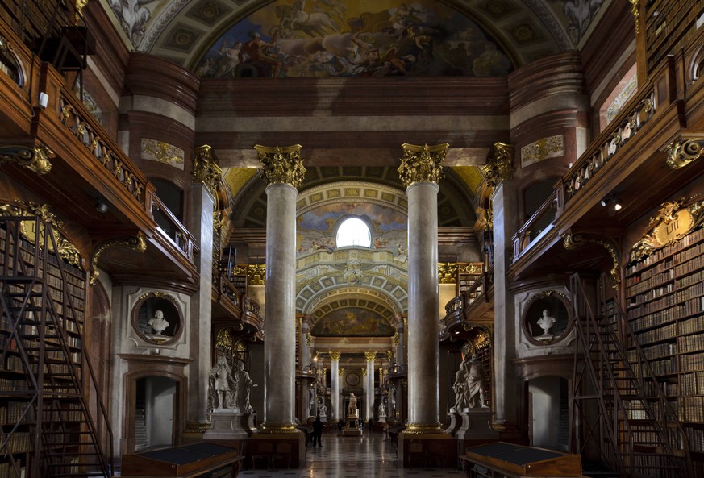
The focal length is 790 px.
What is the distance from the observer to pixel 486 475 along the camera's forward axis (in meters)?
10.9

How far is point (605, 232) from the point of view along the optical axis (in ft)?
39.8

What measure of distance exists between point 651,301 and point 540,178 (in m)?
6.75

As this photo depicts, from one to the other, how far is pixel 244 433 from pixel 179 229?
4466mm

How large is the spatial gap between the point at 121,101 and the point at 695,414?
43.9 feet

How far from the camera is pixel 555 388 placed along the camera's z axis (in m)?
18.0

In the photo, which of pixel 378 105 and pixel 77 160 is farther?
pixel 378 105

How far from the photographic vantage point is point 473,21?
1895cm

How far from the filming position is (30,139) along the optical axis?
8.62 m

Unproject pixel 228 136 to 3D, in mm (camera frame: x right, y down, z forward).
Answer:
(-2928, -2430, 18828)

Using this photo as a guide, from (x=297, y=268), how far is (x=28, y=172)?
2559cm

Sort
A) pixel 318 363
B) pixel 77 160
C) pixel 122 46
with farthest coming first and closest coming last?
1. pixel 318 363
2. pixel 122 46
3. pixel 77 160

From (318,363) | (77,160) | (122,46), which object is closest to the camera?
(77,160)

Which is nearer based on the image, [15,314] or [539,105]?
[15,314]

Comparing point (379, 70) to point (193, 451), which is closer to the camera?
point (193, 451)

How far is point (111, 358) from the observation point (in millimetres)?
16094

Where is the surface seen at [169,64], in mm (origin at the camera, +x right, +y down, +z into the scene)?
(-4095, -3932, 17828)

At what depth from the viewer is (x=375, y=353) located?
52.1m

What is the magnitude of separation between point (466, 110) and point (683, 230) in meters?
9.36

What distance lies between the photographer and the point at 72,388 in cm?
1230

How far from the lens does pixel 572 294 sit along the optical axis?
38.1 ft

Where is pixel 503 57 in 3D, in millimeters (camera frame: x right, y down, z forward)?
(3621, -4334, 18953)

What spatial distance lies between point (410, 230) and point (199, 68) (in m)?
6.37
